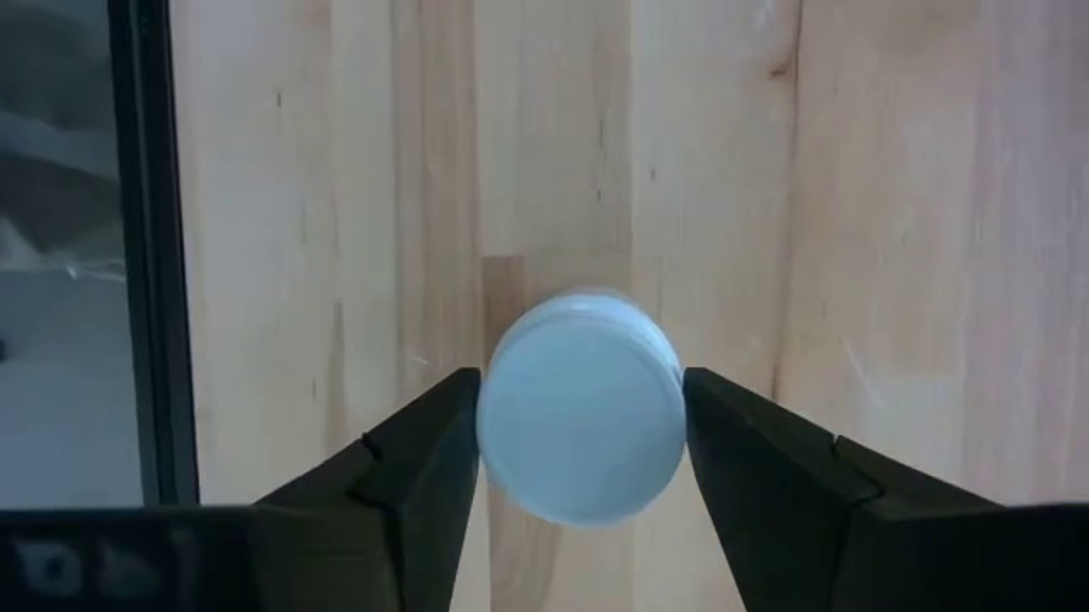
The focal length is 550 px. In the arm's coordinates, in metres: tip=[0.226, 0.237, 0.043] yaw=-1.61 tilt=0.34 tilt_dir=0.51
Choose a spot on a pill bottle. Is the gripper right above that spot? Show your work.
Pill bottle: at (582, 427)
Going straight down, the gripper lands at: (595, 401)
Offset right in the image: about -0.001 m
Offset up in the image: about 0.000 m
Image right, in the arm's axes = (cos(yaw), sin(yaw)) = (cos(-1.61), sin(-1.61)) = (-0.039, -0.999)
Image up, in the arm's axes = (-sin(yaw), cos(yaw)) = (0.999, -0.039)
Move = offset right * image right + offset up * image up = -0.001 * (-0.039, -0.999) + 0.000 * (0.999, -0.039) = (0.000, 0.001) m
Target = tip + move = (0.226, 0.237) + (0.000, 0.001) = (0.226, 0.238) m
Distance to move = sqrt(0.000^2 + 0.001^2) = 0.001 m
Lined up (within 0.02 m)? 0.001 < 0.02, so yes
